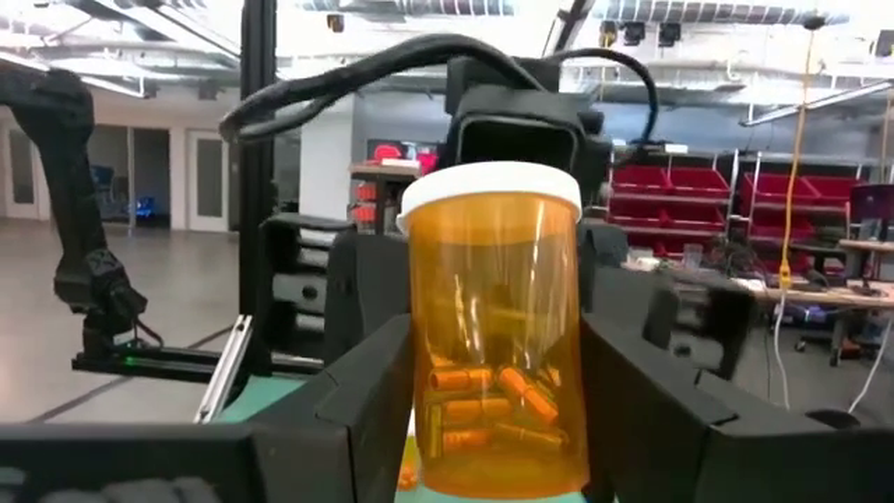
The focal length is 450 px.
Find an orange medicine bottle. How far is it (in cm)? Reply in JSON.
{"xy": [489, 218], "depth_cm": 9.0}
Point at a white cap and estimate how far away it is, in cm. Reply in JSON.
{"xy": [495, 176], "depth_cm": 9.1}
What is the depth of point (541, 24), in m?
3.84
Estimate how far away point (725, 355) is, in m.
0.17
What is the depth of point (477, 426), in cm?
8.5
